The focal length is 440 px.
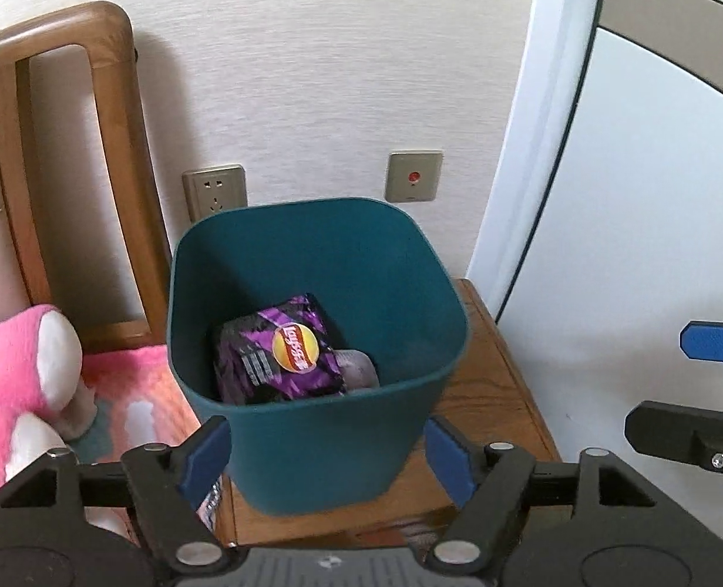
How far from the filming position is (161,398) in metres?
0.543

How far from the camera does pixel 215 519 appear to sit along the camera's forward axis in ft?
1.540

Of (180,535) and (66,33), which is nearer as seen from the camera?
(180,535)

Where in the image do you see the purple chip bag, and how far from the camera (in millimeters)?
(291,352), 455 millimeters

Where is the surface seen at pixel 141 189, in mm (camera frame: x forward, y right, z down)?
(477, -265, -132)

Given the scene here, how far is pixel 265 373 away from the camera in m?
0.441

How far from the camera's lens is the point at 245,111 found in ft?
1.716

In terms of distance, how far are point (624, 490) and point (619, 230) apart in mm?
511

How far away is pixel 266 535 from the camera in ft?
1.497

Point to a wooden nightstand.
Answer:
[495, 392]

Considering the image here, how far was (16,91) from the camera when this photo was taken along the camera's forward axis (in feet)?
1.108

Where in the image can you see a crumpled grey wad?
(360,370)

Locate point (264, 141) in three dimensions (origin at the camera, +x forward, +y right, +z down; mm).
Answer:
(559, -127, -208)

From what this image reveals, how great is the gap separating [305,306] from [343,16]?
0.362 meters

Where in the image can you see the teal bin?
(328, 459)

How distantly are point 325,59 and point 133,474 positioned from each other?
539 mm

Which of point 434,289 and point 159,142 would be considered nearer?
point 434,289

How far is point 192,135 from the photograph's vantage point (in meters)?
0.523

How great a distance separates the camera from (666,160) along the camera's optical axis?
0.392m

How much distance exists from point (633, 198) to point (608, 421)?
1.001ft

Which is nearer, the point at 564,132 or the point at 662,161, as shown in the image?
the point at 662,161

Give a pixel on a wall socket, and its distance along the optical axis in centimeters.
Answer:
(214, 192), 59.1 centimeters
